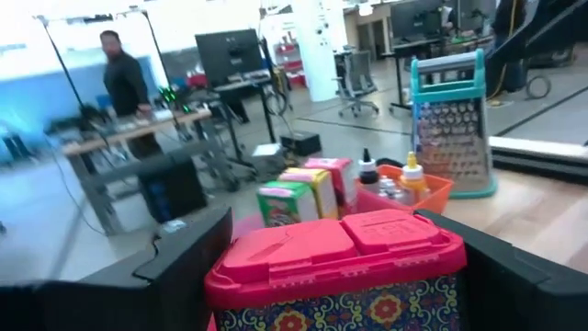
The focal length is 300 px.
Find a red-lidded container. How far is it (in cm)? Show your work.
Pixel: (360, 272)
Opposite edges: (211, 270), (459, 270)
Size in pixels = 459 - 211 = 248 px
True size ≈ 6.0 cm
Depth = focal length × true size / size in pixels = 300 × 6.0 / 248 = 7.3 cm
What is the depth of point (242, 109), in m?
4.225
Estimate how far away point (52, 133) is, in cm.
291.8
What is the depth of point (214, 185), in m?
3.326
